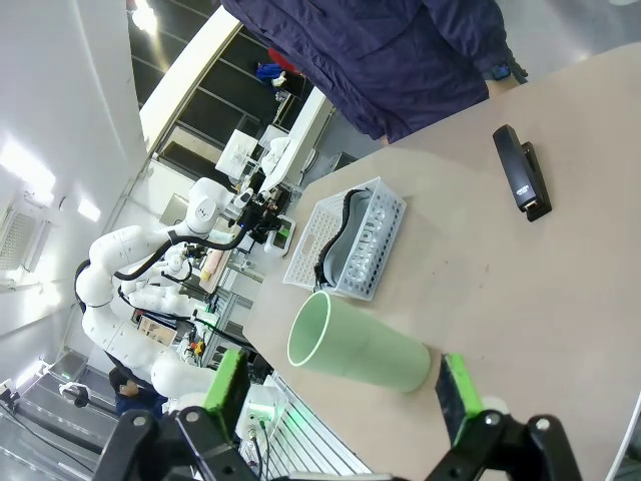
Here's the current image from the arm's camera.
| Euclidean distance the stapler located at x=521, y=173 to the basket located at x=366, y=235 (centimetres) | 29.4 |
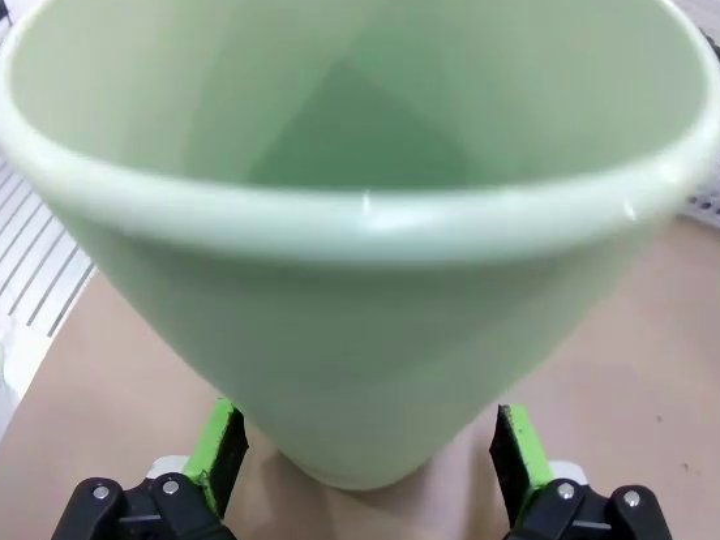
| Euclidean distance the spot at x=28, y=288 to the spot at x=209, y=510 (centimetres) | 39.5 |
